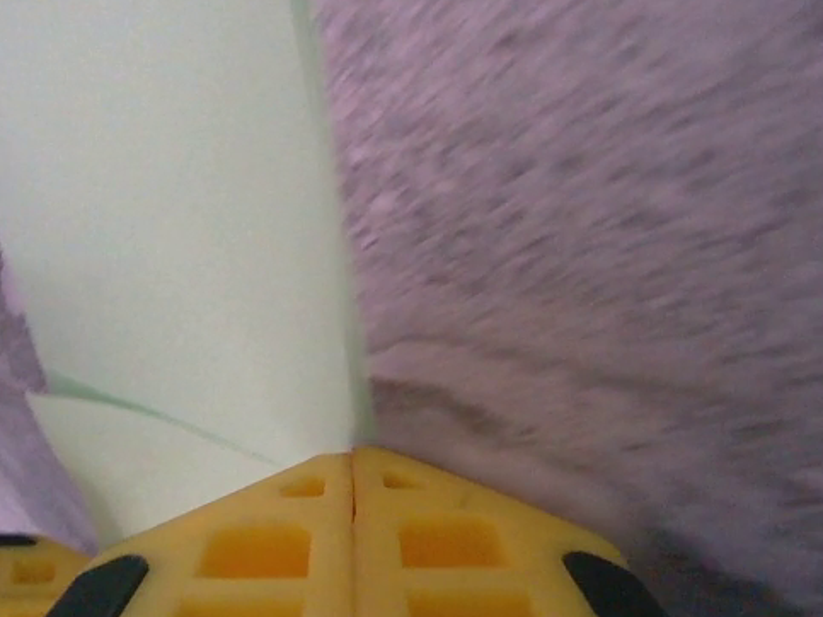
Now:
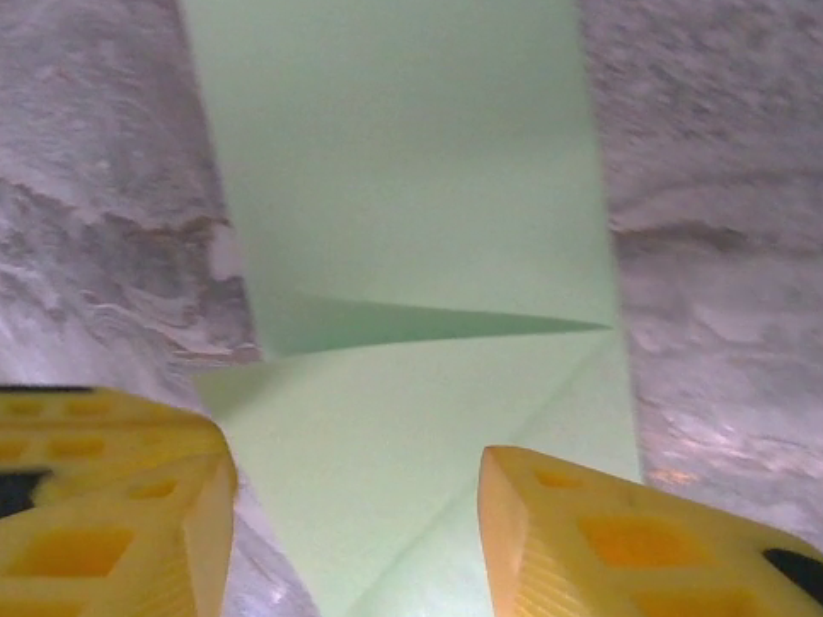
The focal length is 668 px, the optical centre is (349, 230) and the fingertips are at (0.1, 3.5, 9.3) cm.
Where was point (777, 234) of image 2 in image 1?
[541, 431]
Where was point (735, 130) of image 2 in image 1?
[490, 287]
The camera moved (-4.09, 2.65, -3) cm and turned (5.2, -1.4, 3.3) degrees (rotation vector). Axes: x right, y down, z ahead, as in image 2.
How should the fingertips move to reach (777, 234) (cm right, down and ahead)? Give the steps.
In image 1: (541, 431)
Lens distortion: small
With the camera's turn undone = (541, 431) rotated by (-5.2, 1.4, -3.3) degrees = (579, 488)
Disparity in y = 488 - 234 = 254 px
Pixels from centre = 488 - 230 = 258 px
Depth = (focal length · move down - pixels from centre · move ahead) / disparity = (668 · 2.65 - 258 · (-3)) / 254 = (1770.2 - (-774)) / 254 = 2544.2 / 254 = 10.0 cm
Right of the camera = (x - centre x) · depth / focal length = (777 - 349) · 10.0 / 668 = 6.4 cm
Down from the camera = (y - centre y) · depth / focal length = (234 - 230) · 10.0 / 668 = 0.1 cm
Offset = (right, down, depth) - fingertips = (6.4, 0.1, 10.0) - (0.1, 3.5, 9.3) = (6.3, -3.4, 0.7) cm
Would closing now pinch that exact spot? no
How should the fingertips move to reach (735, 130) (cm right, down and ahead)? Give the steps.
In image 1: (490, 287)
Lens distortion: small
With the camera's turn undone = (490, 287) rotated by (-5.2, 1.4, -3.3) degrees = (514, 340)
Disparity in x = 514 - 735 = -221 px
Pixels from centre = 514 - 349 = 165 px
Depth = (focal length · move right - pixels from centre · move ahead) / disparity = (668 · (-4.09) - 165 · (-3)) / (-221) = (-2732.12 - (-495)) / (-221) = -2237.12 / (-221) = 10.1 cm
Right of the camera = (x - centre x) · depth / focal length = (735 - 349) · 10.1 / 668 = 5.8 cm
Down from the camera = (y - centre y) · depth / focal length = (130 - 230) · 10.1 / 668 = -1.5 cm
Offset = (right, down, depth) - fingertips = (5.8, -1.5, 10.1) - (0.1, 3.5, 9.3) = (5.7, -5.0, 0.8) cm
Would closing now pinch that exact spot? no
